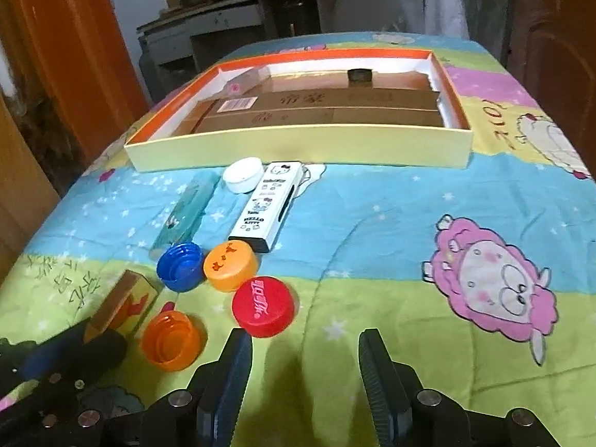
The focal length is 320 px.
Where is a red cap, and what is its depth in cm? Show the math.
Position in the image: (263, 302)
Edges: (246, 280), (280, 331)
Span in pixels = √((280 − 246)² + (331 − 280)²) = 61 px
Actual span ≈ 3.1 cm
Distance from the camera = focal length × actual span / span in pixels = 320 × 3.1 / 61 = 16.3 cm
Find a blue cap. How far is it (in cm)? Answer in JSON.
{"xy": [179, 270], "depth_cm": 18.2}
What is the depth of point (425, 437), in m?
0.064
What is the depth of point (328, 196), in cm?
21.0
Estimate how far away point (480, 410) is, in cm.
11.1
